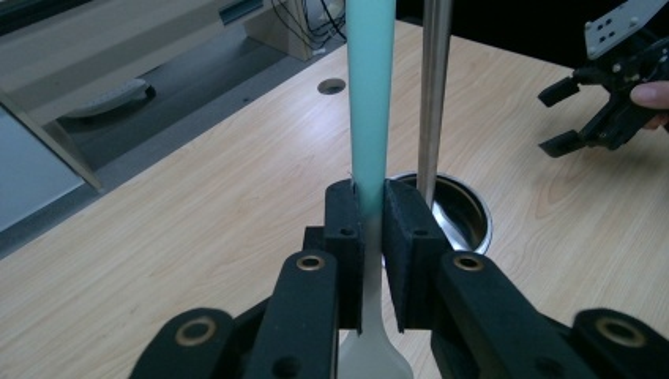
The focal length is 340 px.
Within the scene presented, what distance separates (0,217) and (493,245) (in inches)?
61.65

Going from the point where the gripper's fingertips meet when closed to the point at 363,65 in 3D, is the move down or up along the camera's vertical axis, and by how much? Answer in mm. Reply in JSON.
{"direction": "up", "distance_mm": 36}

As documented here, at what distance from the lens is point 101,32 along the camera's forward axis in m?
1.144

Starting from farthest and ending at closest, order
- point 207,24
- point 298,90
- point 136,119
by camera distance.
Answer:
point 136,119 > point 207,24 > point 298,90

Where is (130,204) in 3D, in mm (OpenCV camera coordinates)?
(-285, 20, 475)

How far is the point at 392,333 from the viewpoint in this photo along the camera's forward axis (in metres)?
0.319

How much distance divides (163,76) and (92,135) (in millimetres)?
499

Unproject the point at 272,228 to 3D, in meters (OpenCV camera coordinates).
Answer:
(-0.076, 0.047, 0.417)

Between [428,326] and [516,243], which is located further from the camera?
[516,243]

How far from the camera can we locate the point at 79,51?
112.8 cm

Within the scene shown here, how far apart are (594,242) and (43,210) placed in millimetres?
1661

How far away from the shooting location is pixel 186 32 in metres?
1.331

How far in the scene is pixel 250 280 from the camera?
1.232 ft

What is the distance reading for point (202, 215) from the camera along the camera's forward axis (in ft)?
1.458

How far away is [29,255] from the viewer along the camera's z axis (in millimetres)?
443

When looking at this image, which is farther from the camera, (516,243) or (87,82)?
(87,82)

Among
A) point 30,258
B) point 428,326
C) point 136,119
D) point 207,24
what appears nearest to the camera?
point 428,326

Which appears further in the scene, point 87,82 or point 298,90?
point 87,82

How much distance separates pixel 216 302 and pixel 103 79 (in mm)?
1219

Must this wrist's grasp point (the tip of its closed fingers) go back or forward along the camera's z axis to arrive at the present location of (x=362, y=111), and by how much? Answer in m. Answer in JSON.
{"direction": "back", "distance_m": 0.028}

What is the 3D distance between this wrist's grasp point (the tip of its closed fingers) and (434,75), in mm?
174

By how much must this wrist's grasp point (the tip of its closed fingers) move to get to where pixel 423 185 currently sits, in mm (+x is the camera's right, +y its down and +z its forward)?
(77, -12, 222)

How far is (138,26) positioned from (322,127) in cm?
107.8

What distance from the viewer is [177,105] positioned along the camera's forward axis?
1.694m

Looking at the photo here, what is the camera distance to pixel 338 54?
0.652 meters

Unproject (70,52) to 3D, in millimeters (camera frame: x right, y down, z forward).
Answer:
(-866, -449, 1112)

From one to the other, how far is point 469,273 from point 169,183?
0.499 m
